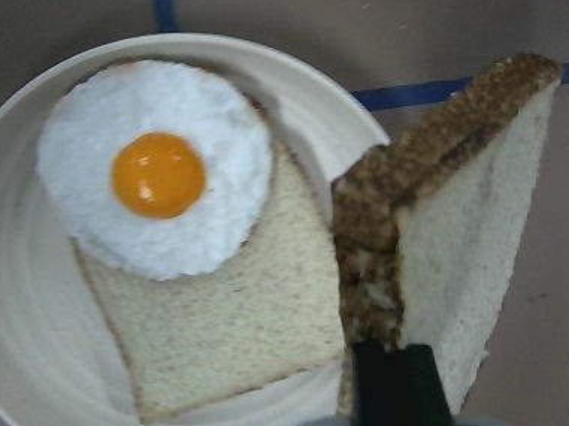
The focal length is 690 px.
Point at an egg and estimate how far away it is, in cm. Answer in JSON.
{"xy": [154, 153], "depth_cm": 27.4}
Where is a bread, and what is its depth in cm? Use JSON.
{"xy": [430, 208], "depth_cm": 15.6}
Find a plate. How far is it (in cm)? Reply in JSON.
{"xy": [32, 340], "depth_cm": 29.9}
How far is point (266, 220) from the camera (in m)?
0.294
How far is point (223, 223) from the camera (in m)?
0.286
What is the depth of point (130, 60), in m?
0.280
